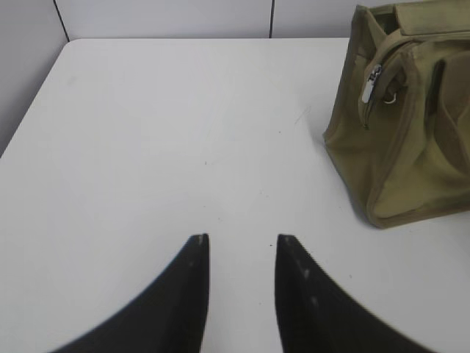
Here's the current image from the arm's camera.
Sideways distance, fingertips to the bag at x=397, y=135?
Options: 5.9 inches left | 5.9 inches right
=> 5.9 inches right
Along the gripper's pointing direction, would the bag lie beyond a 4 inches advance?
Options: No | Yes
=> Yes
